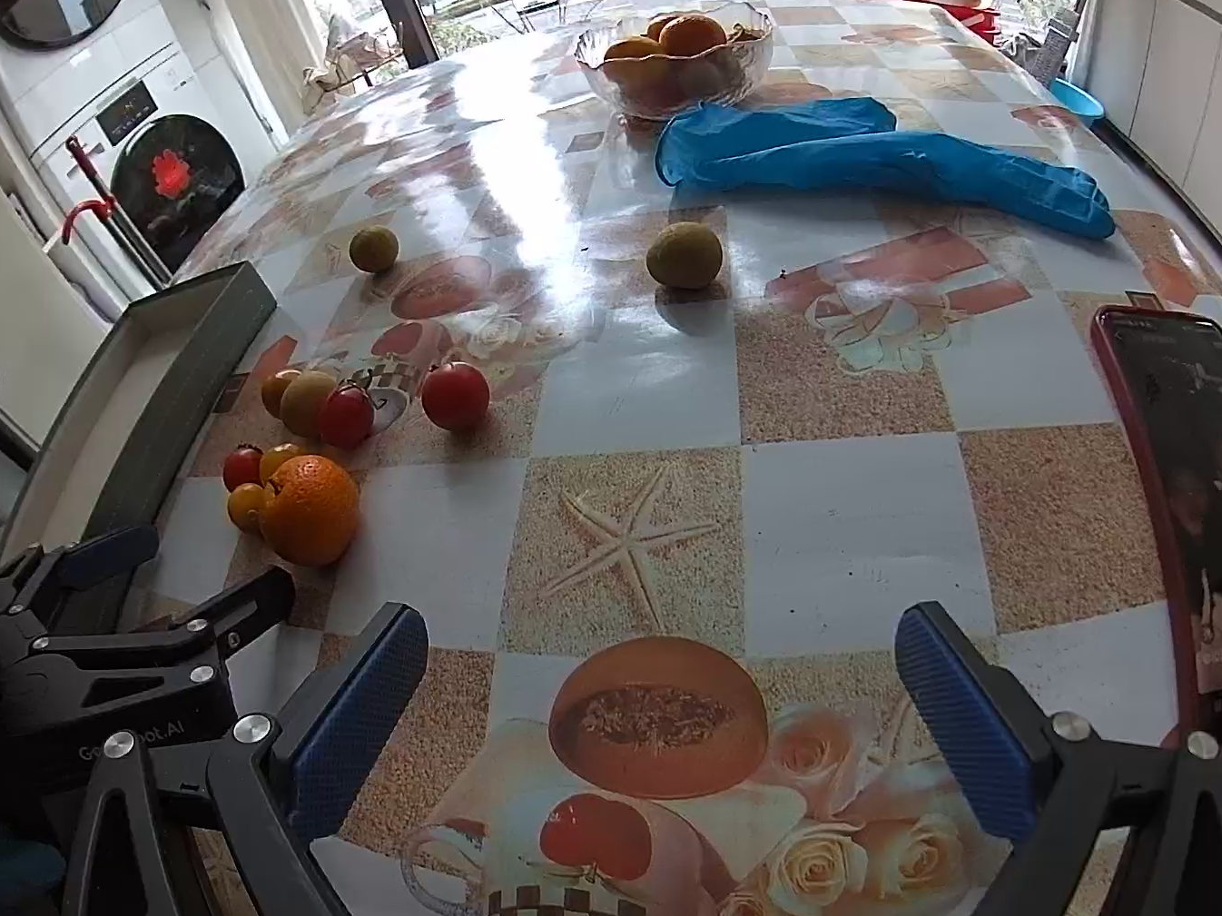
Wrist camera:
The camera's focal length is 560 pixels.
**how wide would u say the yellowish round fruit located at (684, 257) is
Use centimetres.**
About 2.6 cm

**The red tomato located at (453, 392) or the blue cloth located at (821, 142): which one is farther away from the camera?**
The blue cloth

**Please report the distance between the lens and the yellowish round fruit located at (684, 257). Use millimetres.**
About 186 mm

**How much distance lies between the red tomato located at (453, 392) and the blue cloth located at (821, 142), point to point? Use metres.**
About 0.183 m

